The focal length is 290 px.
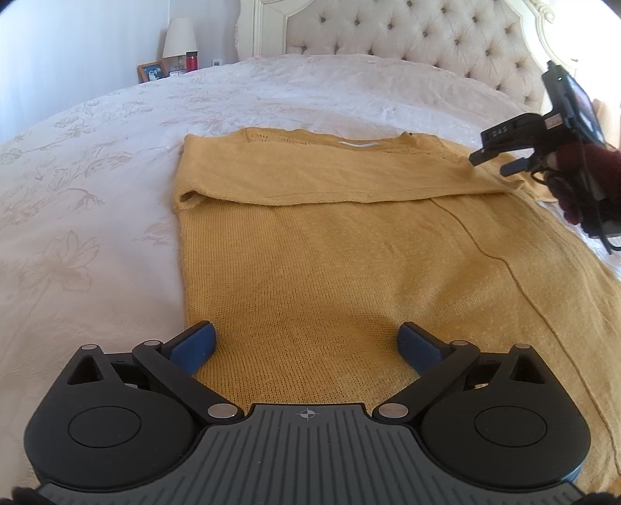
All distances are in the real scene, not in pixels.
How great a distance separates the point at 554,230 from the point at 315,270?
262 millimetres

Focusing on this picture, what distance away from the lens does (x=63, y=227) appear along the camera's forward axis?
0.518ft

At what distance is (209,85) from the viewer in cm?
59.9

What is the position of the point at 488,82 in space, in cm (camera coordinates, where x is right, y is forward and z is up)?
(79.1, 89.6, 77.9)

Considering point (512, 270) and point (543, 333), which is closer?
point (543, 333)

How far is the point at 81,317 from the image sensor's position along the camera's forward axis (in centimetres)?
10.8

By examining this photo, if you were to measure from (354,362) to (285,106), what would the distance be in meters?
0.431

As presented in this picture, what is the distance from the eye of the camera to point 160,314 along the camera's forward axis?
11.9 cm

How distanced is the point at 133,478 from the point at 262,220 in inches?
6.31

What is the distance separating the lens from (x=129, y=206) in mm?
185

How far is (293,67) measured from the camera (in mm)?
816

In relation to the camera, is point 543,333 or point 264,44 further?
point 264,44

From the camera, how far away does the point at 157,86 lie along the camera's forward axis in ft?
1.844

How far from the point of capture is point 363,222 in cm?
19.0

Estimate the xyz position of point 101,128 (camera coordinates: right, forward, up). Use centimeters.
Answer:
(-33.8, 34.6, 21.6)

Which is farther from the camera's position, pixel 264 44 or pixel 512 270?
pixel 264 44

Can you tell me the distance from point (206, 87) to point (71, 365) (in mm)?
697

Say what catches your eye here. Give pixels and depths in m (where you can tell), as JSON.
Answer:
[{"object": "red bottle", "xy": [190, 60], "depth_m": 1.023}, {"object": "mustard-yellow knitted sweater", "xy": [330, 253], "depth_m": 0.162}, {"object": "tufted headboard", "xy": [408, 35], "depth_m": 0.892}, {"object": "dark red glove", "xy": [596, 163]}, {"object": "white floral bedspread", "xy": [97, 194], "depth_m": 0.200}, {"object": "lamp", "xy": [179, 37], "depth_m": 1.034}]
